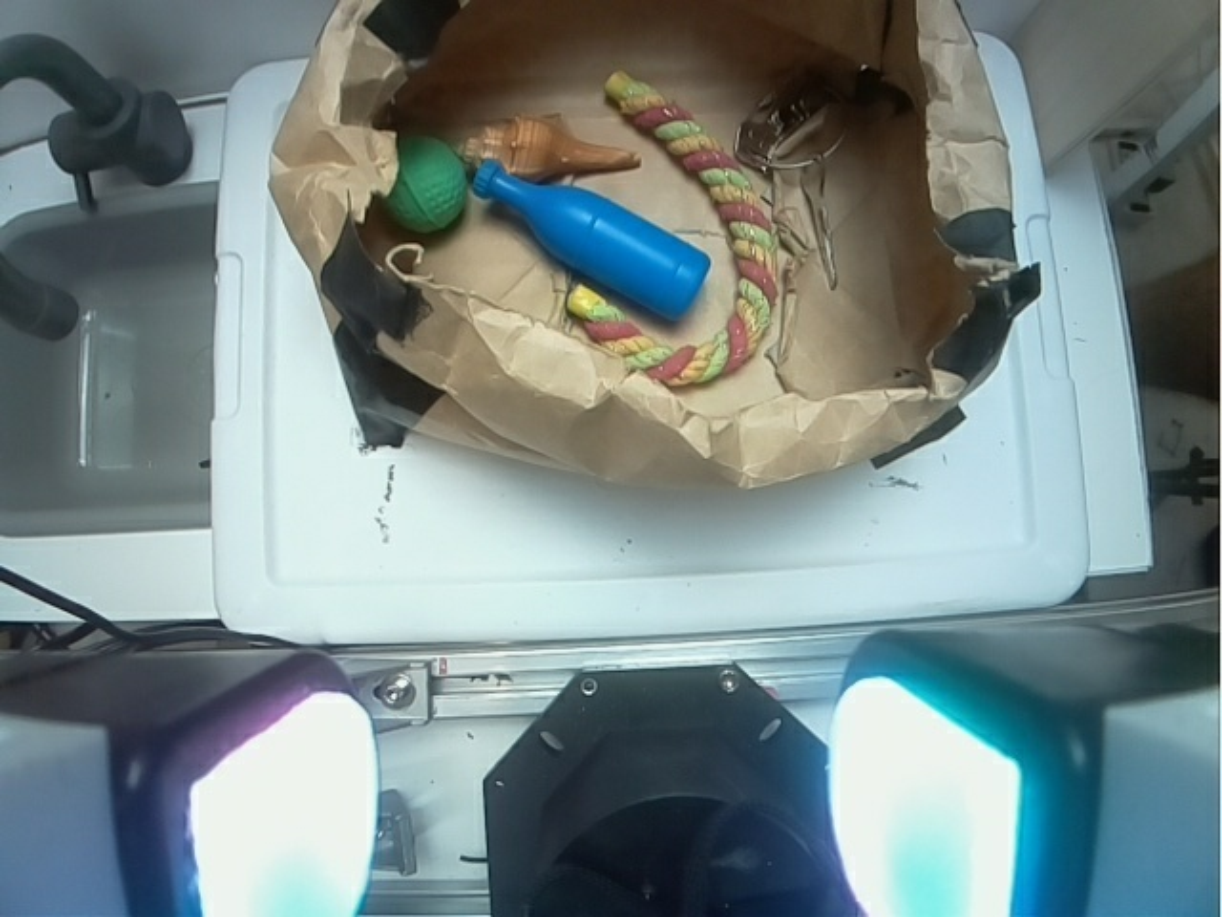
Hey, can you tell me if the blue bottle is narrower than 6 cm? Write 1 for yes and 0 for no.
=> 1
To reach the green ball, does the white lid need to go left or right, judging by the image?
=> Left.
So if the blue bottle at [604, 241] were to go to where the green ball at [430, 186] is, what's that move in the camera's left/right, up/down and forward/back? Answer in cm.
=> Left: 7.5 cm, up: 2.4 cm, back: 0.3 cm.
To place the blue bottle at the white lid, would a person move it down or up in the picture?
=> Down.
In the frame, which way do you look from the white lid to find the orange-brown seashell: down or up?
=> Up.
